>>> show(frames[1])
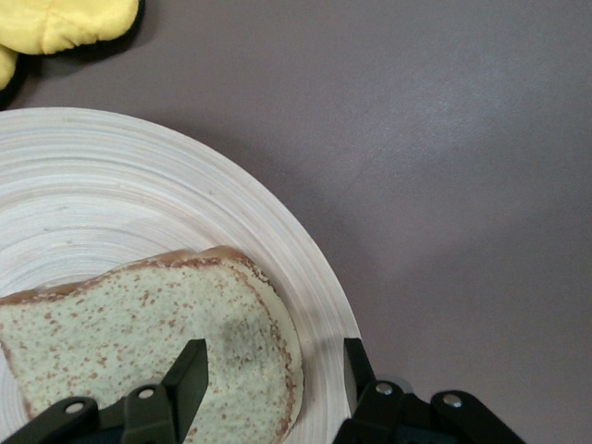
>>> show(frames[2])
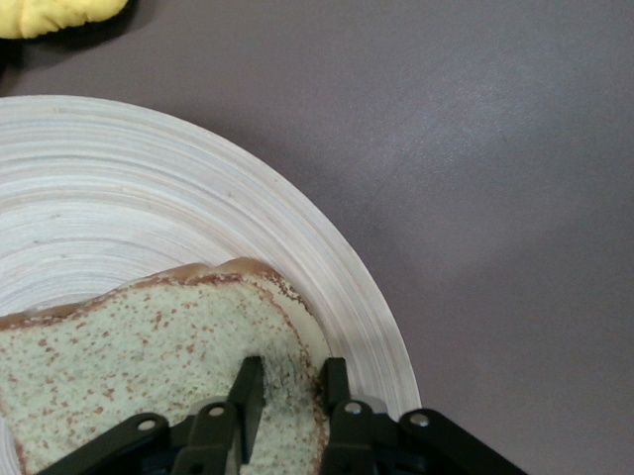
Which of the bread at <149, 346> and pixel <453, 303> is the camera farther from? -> Pixel <453, 303>, by depth.
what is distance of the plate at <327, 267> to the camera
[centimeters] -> 16.0 cm from the camera.
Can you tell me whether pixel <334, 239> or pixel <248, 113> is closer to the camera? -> Pixel <334, 239>, by the look of it.
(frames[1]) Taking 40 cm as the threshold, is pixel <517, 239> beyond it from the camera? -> nope
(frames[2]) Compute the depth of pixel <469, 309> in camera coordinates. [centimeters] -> The depth is 19.9 cm.
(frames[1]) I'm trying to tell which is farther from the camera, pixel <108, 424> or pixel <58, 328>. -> Looks like pixel <58, 328>.
